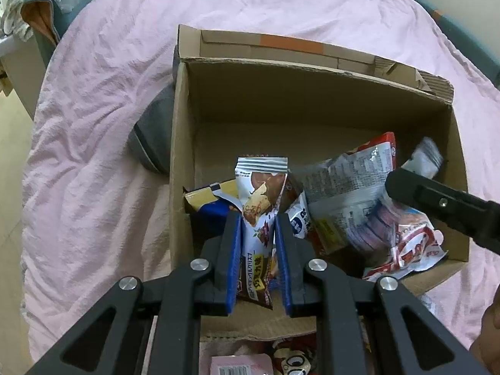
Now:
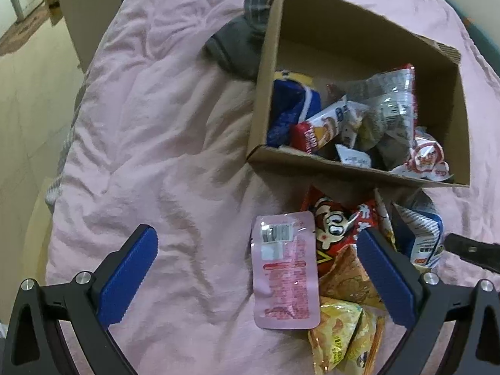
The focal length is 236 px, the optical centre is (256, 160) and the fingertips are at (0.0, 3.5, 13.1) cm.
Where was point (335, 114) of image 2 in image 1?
[290, 227]
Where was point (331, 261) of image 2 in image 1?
out of view
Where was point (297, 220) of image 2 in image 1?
[254, 362]
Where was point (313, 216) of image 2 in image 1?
[270, 358]
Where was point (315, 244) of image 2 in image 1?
out of view
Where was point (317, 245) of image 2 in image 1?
out of view
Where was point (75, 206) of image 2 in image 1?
[43, 344]
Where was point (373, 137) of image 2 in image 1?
[342, 240]
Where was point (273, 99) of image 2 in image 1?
[194, 233]
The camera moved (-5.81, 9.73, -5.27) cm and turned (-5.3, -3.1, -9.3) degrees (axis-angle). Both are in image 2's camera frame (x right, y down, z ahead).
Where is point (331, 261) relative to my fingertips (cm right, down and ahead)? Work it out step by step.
Match in image 1: out of view, so can't triangulate
Estimated depth ≈ 18.2 cm
Right of the camera ≈ 6.5 cm
Down from the camera ≈ 8.7 cm
From the fingertips = (right, down, depth) - fingertips = (6.5, 8.7, 18.2) - (0.0, 3.5, 13.1) = (6.5, 5.2, 5.1) cm
Between the fingers? no
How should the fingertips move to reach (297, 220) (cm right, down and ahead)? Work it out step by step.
Match in image 1: (254, 362)
Lens distortion: too large to triangulate
Estimated depth ≈ 20.9 cm
Right of the camera ≈ 3.8 cm
Down from the camera ≈ 5.5 cm
From the fingertips = (right, down, depth) - fingertips = (3.8, 5.5, 20.9) - (0.0, 3.5, 13.1) = (3.8, 2.0, 7.8) cm
Between the fingers? no
